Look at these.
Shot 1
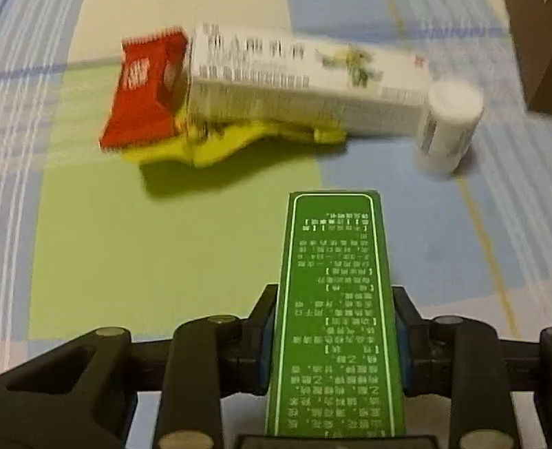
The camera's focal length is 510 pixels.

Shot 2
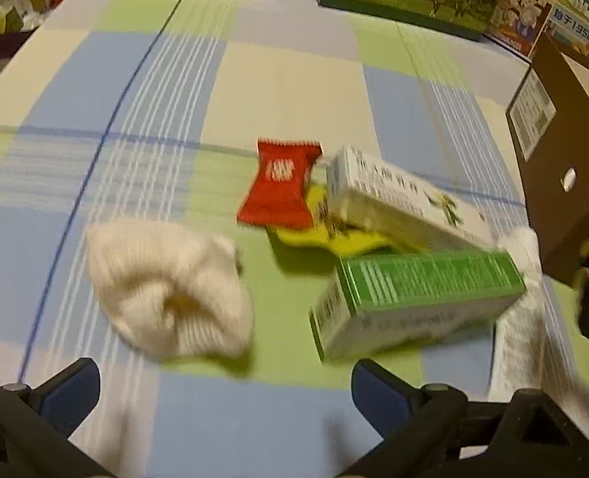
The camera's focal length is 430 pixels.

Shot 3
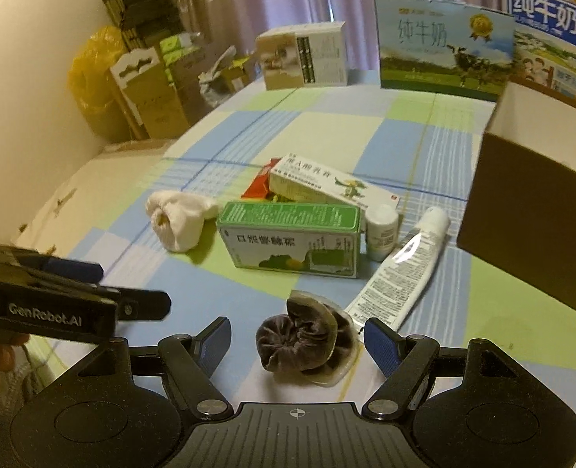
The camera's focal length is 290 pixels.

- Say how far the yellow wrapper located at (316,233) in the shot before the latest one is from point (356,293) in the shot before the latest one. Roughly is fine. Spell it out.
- Seven centimetres
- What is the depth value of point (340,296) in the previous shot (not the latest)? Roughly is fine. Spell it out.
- Twenty centimetres
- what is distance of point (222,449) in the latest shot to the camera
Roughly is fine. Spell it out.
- Four centimetres
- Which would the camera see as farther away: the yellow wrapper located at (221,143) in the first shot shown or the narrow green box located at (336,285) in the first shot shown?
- The yellow wrapper
